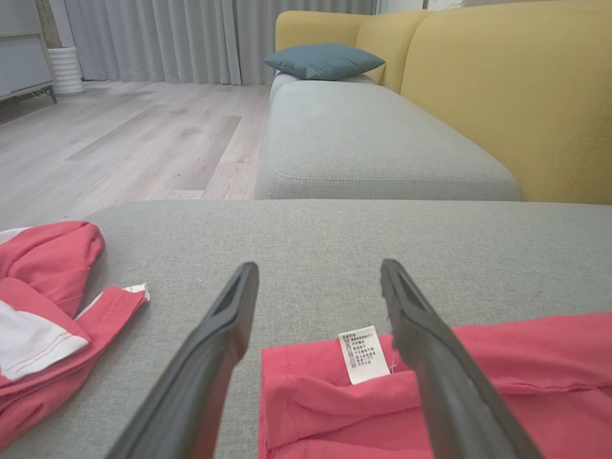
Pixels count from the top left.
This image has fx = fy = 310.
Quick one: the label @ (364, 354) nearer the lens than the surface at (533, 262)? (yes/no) Yes
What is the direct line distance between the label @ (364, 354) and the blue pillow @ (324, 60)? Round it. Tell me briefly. Approximately 1.64 m.
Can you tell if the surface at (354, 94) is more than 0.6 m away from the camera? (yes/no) Yes
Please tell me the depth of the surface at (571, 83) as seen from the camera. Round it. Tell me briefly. Depth: 0.57 m.
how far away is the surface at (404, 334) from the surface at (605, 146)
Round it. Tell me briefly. Around 0.72 m.
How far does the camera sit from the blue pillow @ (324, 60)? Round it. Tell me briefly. 1.56 m from the camera.
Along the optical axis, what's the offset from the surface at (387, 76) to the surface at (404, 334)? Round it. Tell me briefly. Estimated -1.59 m.
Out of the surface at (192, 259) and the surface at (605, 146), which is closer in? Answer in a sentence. The surface at (192, 259) is in front.
